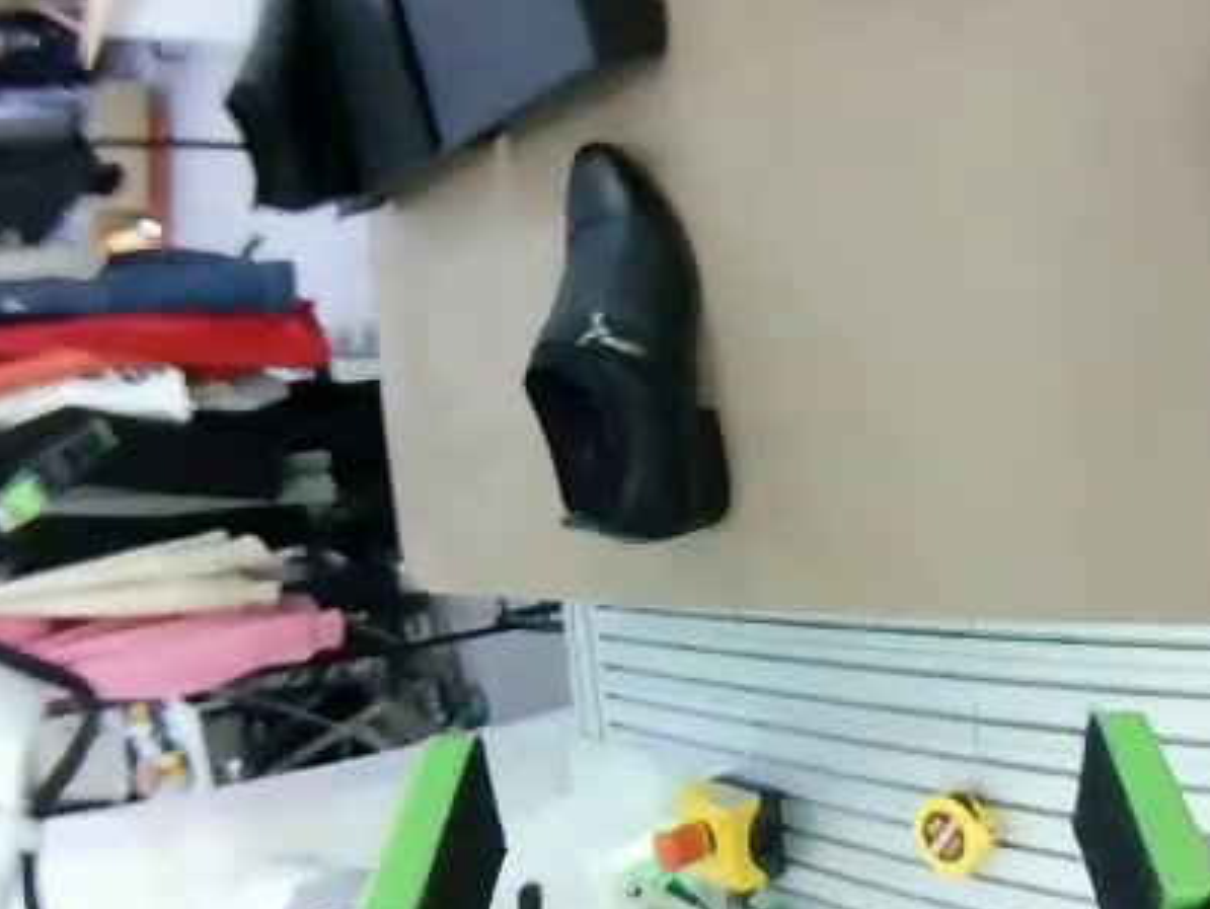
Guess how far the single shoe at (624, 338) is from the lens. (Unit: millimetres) 662 mm
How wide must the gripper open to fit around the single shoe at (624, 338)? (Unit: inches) 4.3 in
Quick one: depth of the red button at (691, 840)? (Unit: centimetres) 86.6 cm
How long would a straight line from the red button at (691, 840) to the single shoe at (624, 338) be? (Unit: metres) 0.443 m
